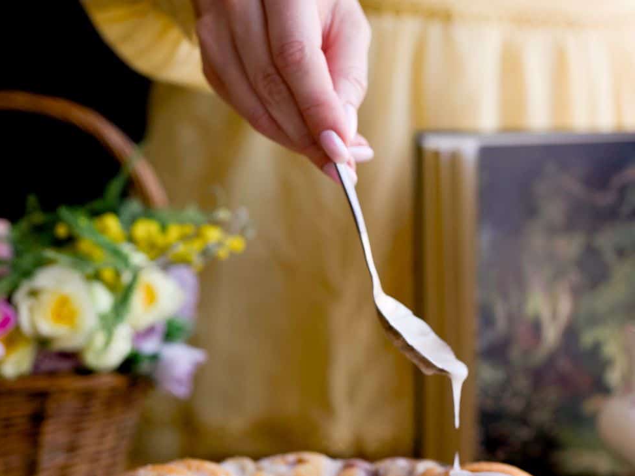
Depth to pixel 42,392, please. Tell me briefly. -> The camera is 1.016 m from pixel 42,392.
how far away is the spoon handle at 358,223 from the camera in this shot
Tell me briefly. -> About 0.780 m.
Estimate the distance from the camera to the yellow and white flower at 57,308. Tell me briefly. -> 0.992 m or so.
